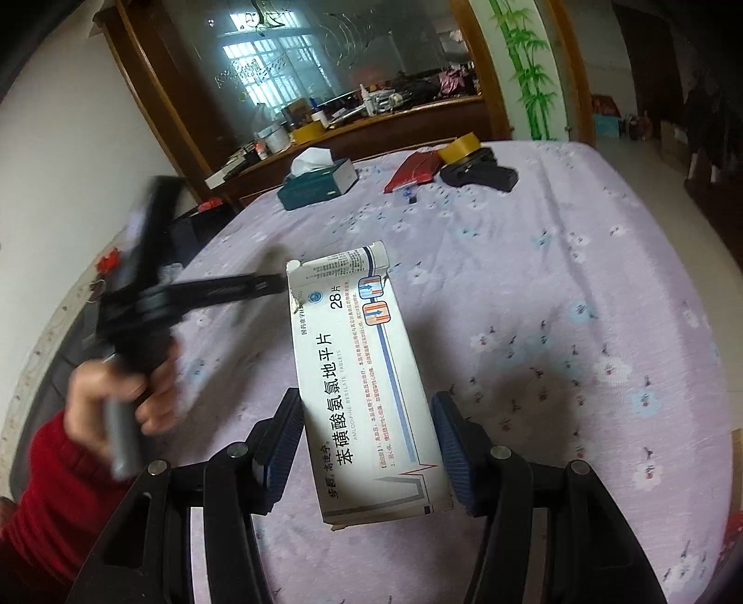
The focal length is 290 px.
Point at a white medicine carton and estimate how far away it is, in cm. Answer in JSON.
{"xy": [377, 466], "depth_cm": 9.6}
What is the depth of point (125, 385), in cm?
14.0
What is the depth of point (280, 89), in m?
0.809
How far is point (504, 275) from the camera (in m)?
0.220
